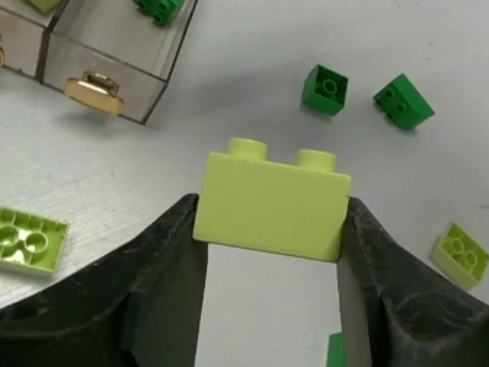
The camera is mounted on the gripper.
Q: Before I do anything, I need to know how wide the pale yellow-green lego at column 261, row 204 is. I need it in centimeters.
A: 1.9 centimetres.
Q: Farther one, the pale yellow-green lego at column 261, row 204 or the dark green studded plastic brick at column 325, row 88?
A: The dark green studded plastic brick.
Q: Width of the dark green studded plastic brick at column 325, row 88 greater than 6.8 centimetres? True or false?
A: False.
